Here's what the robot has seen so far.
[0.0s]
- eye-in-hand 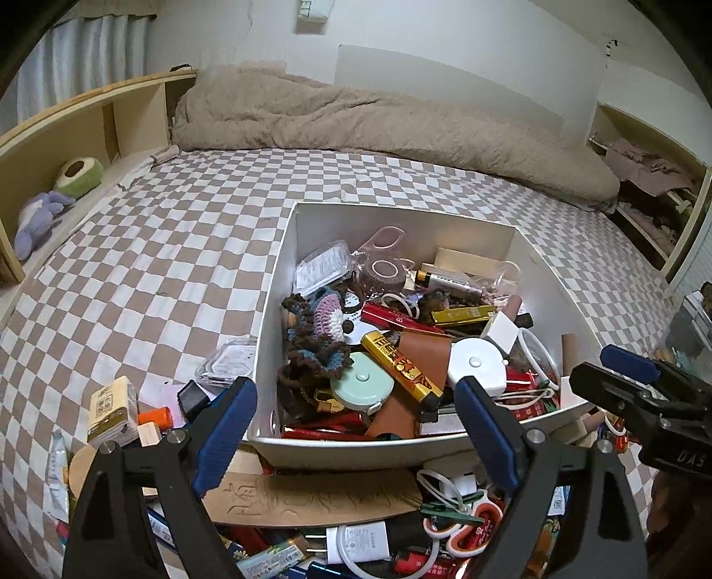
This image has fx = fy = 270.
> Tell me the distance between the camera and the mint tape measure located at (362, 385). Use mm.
~196 millimeters
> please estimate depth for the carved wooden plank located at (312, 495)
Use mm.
~159 millimeters
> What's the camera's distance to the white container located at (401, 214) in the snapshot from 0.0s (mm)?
~313 millimeters
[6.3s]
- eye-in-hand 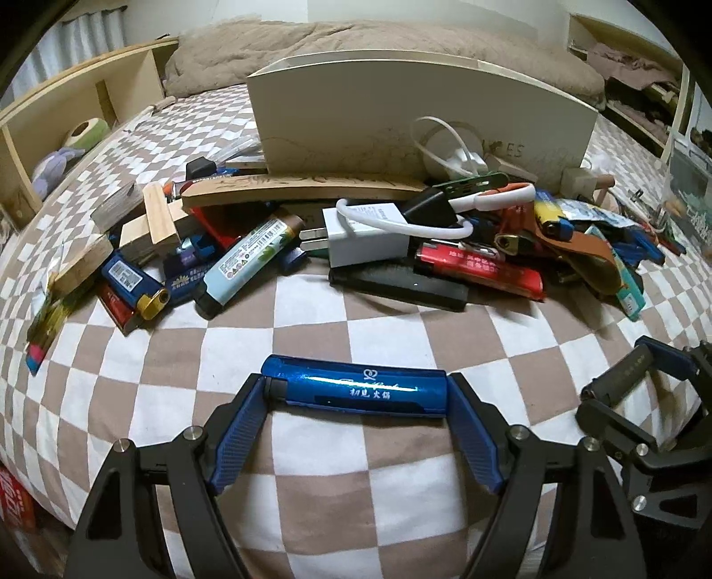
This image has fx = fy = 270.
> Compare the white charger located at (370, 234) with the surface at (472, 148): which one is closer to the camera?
the white charger located at (370, 234)
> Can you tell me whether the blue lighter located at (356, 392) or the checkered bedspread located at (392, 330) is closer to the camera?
the blue lighter
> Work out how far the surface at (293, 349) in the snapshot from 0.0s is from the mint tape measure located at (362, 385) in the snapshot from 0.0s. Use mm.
~58 millimeters
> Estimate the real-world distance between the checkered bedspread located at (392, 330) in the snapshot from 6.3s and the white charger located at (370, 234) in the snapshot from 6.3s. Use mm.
~50 millimeters
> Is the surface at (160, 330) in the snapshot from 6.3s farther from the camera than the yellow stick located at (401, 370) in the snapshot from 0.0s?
no
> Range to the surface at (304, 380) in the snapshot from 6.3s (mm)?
~106 millimeters
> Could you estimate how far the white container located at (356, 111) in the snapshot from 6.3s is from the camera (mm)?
~145 millimeters
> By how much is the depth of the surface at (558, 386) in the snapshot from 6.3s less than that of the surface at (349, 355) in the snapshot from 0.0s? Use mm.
99 millimeters
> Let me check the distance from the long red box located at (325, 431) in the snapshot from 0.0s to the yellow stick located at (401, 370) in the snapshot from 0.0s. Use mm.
~74 millimeters
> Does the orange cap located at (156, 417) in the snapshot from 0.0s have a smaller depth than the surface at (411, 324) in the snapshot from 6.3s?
no
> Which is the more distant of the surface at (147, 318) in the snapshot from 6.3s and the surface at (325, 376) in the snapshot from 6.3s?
the surface at (147, 318) in the snapshot from 6.3s
